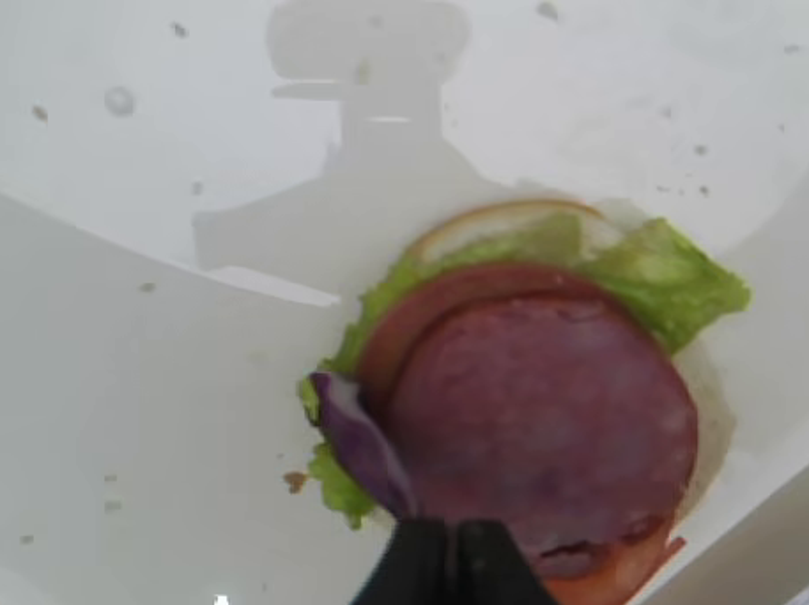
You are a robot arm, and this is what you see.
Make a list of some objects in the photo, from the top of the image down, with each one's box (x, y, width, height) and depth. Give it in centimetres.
1. bread bun: [407, 200, 216, 64]; 17.7 cm
2. green lettuce leaf: [299, 212, 452, 317]; 17.7 cm
3. pink ham slice: [382, 295, 315, 283]; 16.8 cm

